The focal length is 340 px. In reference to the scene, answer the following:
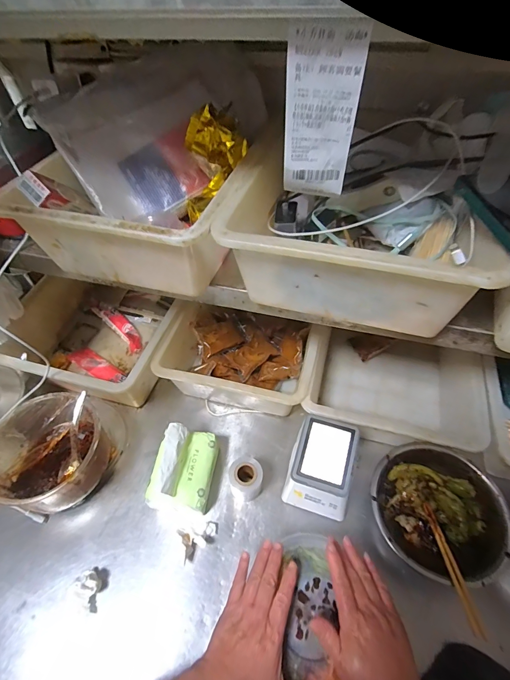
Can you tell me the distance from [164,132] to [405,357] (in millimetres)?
600

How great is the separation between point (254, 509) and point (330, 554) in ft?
0.565

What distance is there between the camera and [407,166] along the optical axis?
1.372ft

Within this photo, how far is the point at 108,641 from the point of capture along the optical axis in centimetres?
46.7

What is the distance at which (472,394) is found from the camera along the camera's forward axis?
560 millimetres

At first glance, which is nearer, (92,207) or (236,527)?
(92,207)

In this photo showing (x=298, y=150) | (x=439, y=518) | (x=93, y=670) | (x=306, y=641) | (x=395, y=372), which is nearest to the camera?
(x=298, y=150)

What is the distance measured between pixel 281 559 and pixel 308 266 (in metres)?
0.373

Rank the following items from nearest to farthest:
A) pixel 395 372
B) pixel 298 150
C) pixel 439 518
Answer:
pixel 298 150 < pixel 439 518 < pixel 395 372

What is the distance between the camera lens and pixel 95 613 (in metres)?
0.481

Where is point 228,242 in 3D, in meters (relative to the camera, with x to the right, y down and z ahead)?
(-0.026, -0.096, 0.339)

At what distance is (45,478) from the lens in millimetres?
575

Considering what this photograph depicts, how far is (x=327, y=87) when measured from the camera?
257mm

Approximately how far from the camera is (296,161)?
1.010ft

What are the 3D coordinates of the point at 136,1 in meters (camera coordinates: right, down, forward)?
(-0.080, -0.228, 0.232)

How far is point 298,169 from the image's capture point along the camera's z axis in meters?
0.313

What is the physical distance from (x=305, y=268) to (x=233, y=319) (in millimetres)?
381

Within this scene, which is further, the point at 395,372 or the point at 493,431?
the point at 395,372

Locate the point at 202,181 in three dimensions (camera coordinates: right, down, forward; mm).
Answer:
(-77, -233, 506)

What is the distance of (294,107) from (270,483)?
1.739 feet

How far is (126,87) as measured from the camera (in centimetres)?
49.9

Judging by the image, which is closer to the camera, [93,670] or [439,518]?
[93,670]

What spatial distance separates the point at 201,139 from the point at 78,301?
50.4 cm
